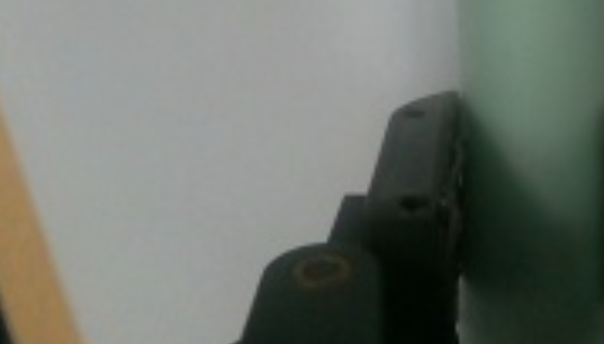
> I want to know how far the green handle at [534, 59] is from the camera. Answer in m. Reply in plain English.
The green handle at [534, 59] sits about 0.083m away.
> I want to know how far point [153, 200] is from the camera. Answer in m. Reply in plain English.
Point [153, 200] sits about 0.145m away.
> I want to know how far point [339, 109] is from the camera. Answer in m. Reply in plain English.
Point [339, 109] sits about 0.129m away.
